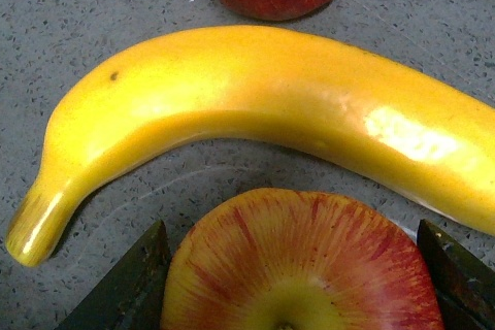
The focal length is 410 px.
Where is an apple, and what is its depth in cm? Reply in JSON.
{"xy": [299, 287], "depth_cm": 7.9}
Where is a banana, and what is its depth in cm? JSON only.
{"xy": [324, 98], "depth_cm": 13.0}
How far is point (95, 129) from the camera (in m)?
0.14
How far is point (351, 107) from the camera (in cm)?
12.9
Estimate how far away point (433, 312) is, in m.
0.08
